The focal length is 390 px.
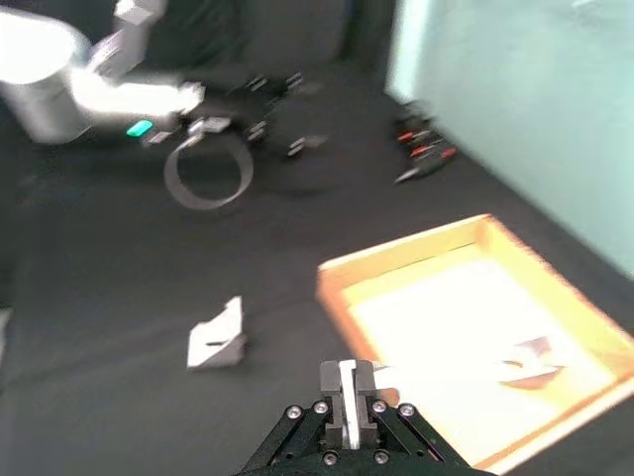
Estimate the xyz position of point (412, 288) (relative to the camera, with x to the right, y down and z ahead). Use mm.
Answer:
(97, 49, 391)

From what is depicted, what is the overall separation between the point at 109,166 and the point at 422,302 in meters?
0.422

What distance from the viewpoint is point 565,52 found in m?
0.704

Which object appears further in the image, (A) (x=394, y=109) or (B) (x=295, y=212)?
(A) (x=394, y=109)

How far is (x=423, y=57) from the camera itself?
105.4 centimetres

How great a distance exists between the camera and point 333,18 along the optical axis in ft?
2.807

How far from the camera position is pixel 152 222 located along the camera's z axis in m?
0.433

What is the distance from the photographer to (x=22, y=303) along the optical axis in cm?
34.3

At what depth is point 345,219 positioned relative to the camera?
463 mm

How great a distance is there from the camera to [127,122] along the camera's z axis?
1.276ft

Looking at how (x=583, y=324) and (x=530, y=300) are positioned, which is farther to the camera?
(x=530, y=300)

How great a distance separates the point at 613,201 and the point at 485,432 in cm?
59.6

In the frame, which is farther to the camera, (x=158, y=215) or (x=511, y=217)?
(x=511, y=217)

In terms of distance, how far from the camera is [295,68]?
806 millimetres

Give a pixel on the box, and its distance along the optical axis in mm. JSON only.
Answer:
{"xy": [396, 260], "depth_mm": 396}

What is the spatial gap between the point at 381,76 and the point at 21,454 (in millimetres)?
1048

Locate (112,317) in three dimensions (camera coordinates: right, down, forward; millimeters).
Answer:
(-179, 69, 340)

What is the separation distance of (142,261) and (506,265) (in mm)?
377
